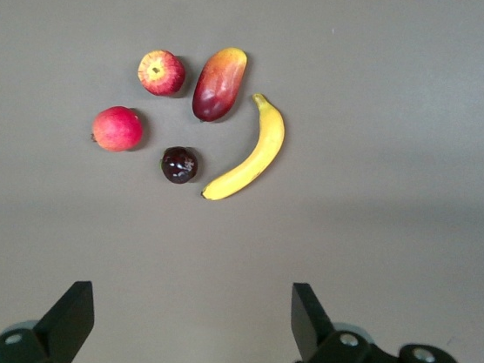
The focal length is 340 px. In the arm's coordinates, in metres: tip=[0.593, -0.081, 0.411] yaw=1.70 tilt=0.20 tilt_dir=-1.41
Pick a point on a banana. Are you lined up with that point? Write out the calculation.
Banana: pixel (257, 151)
Going straight down, the gripper lands at: (257, 185)
Offset right in the image ≈ 0.004 m
Offset up in the image ≈ 0.059 m
Image right, in the arm's axes = (cos(yaw), sin(yaw)) = (cos(1.70), sin(1.70)) = (-0.129, 0.992)
Image up, in the arm's axes = (-sin(yaw), cos(yaw)) = (-0.992, -0.129)
Move = offset right × image right + offset up × image up = 0.004 × (-0.129, 0.992) + 0.059 × (-0.992, -0.129) = (-0.059, -0.004) m
Target = tip + move = (0.593, -0.081) + (-0.059, -0.004) = (0.534, -0.085) m
Distance to move = √((-0.059)² + (-0.004)²) = 0.059 m
Lined up (within 0.02 m)? 0.059 ≥ 0.02, so no
